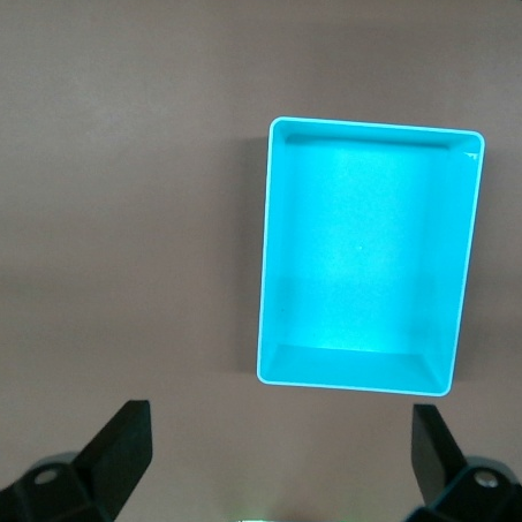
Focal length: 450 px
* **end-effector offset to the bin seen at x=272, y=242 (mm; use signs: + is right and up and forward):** [-39, 22, 408]
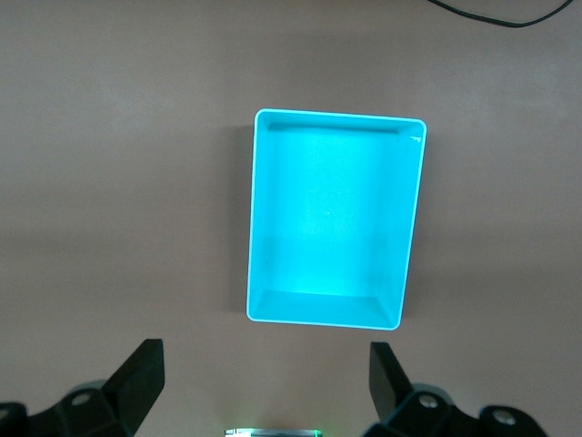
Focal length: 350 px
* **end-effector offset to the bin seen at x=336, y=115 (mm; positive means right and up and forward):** [74, 166, 343]
